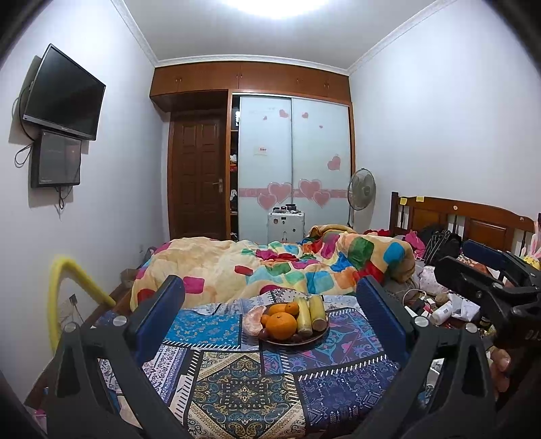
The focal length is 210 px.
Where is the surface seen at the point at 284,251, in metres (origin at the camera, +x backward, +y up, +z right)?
(-1.279, -0.210, 0.080)

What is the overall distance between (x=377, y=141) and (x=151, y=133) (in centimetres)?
267.3

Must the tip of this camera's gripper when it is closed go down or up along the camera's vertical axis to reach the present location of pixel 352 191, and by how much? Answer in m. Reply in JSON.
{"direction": "up", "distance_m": 0.293}

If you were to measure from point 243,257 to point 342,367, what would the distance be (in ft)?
2.593

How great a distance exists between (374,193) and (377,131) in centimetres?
67.4

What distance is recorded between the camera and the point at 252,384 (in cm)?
27.6

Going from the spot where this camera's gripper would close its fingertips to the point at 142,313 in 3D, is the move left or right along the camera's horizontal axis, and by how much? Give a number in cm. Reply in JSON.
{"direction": "left", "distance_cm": 5.7}

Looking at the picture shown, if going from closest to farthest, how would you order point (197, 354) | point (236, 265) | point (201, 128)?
point (197, 354), point (236, 265), point (201, 128)

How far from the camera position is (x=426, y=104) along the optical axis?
1122mm

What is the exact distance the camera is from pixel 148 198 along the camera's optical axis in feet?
7.229

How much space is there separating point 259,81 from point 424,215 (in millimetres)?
2218

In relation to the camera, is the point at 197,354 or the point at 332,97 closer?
the point at 197,354

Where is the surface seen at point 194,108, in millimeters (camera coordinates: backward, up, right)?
(-2493, 1544, -1078)

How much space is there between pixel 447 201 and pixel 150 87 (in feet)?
10.502

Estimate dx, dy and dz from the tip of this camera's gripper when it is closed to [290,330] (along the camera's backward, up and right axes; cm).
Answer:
(-25.9, -20.2, 4.0)

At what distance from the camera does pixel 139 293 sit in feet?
2.264

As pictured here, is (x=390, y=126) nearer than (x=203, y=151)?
Yes

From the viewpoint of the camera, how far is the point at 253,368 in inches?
12.56

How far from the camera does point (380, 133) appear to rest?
1.814m

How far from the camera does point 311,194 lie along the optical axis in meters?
2.391

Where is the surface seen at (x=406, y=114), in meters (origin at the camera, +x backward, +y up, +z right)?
(-1.383, 0.911, 1.200)

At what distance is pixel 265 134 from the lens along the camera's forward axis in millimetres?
2243

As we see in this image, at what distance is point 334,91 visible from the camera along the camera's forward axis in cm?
222.6

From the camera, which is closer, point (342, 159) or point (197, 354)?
point (197, 354)

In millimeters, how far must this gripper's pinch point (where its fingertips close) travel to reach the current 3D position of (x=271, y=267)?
872

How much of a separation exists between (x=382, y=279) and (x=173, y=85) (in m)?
2.722

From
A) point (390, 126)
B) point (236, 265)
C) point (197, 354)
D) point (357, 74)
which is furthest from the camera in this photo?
point (357, 74)
